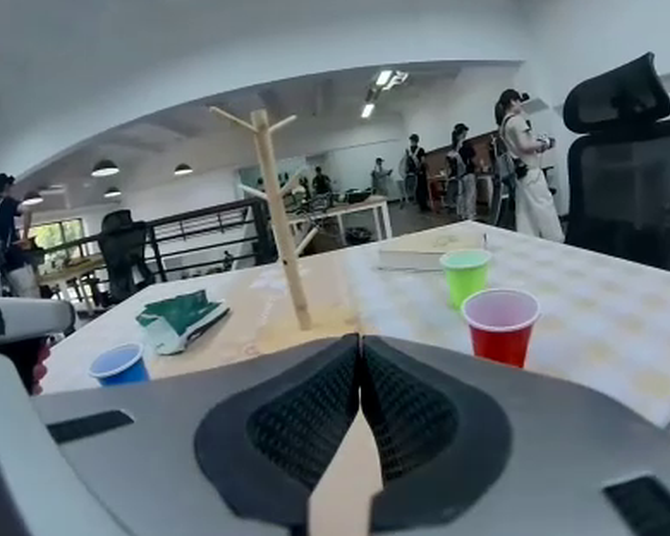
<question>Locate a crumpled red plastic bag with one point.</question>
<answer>Crumpled red plastic bag not visible</answer>
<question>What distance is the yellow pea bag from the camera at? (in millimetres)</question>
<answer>No yellow pea bag in this image</answer>
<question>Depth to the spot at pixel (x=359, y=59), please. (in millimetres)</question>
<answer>About 2227 mm</answer>
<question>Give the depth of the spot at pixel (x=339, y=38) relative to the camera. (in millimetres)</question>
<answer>About 2141 mm</answer>
